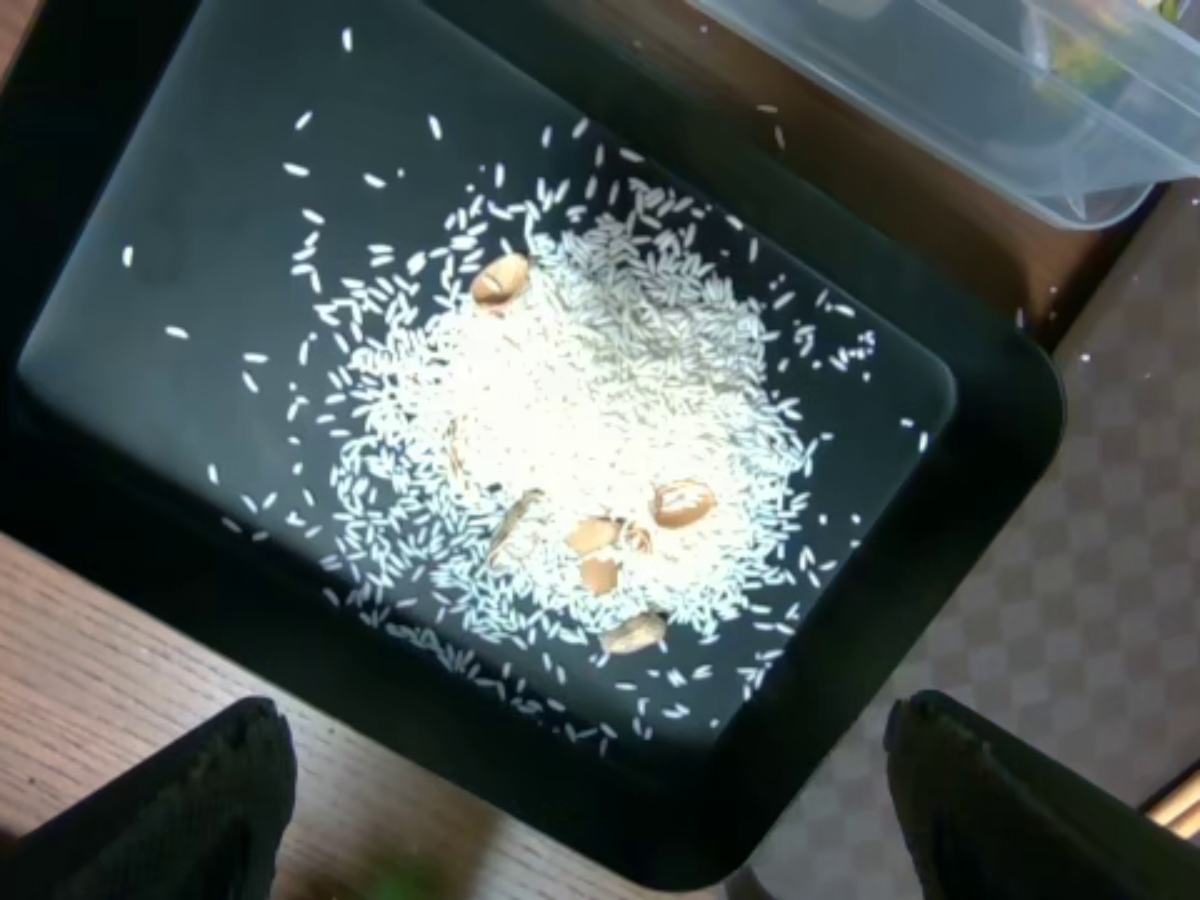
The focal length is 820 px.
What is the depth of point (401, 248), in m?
0.234
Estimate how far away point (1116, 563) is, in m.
0.258
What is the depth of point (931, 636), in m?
0.262
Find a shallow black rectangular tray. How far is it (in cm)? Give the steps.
Position in the image: (8, 413)
Opposite edges: (291, 688), (636, 71)
Size in the image = sqrt((636 - 291)**2 + (688 - 71)**2) = 707 px
True size ~ 18.8 cm
Distance from the camera = focal length * true size / size in the image = 820 * 18.8 / 707 = 21.8 cm
